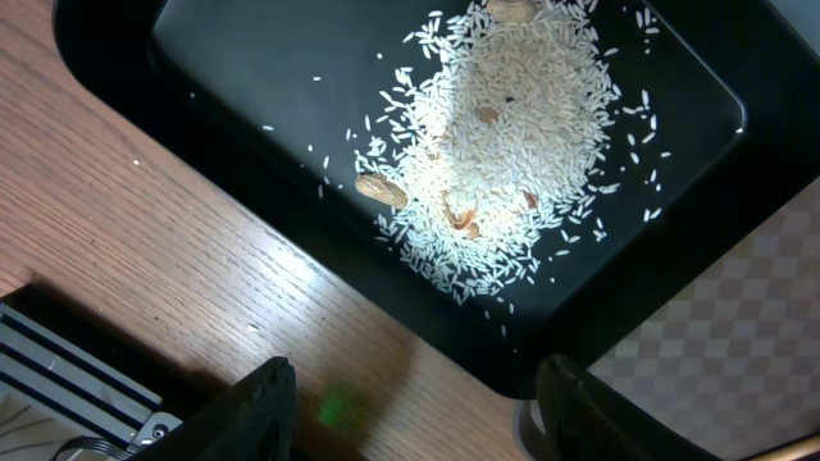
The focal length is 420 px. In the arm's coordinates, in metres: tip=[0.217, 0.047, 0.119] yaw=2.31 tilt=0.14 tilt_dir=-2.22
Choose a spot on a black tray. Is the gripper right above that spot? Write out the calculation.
Black tray: pixel (237, 51)
Spot straight below the gripper: (418, 219)
Error right in the image ≈ -0.087 m
Error up in the image ≈ 0.081 m
Image right, in the arm's axes = (cos(yaw), sin(yaw)) = (cos(2.31), sin(2.31)) = (-0.674, 0.739)
Image up, in the arm's axes = (-sin(yaw), cos(yaw)) = (-0.739, -0.674)
Move = error right × image right + error up × image up = -0.087 × (-0.674, 0.739) + 0.081 × (-0.739, -0.674) = (-0.001, -0.119) m
Goal = tip + move = (0.217, 0.047) + (-0.001, -0.119) = (0.216, -0.072) m
Length of the move = √((-0.001)² + (-0.119)²) = 0.119 m
Lined up (within 0.02 m)? 0.119 ≥ 0.02, so no
